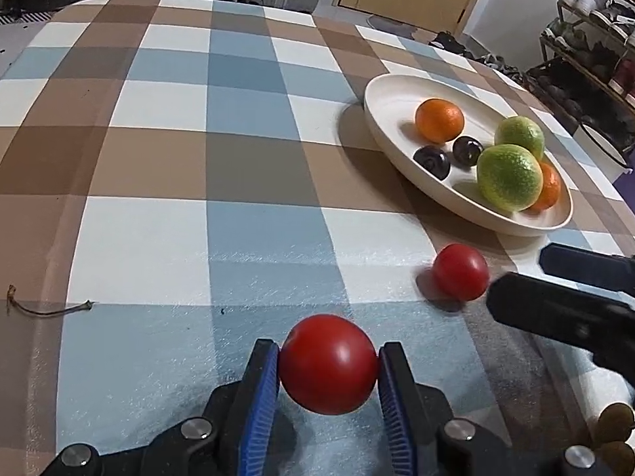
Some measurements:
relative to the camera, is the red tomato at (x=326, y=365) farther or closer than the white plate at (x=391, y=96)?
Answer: closer
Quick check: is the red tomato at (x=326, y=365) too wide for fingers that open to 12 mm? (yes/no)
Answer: yes
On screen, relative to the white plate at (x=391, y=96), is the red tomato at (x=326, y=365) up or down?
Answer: down
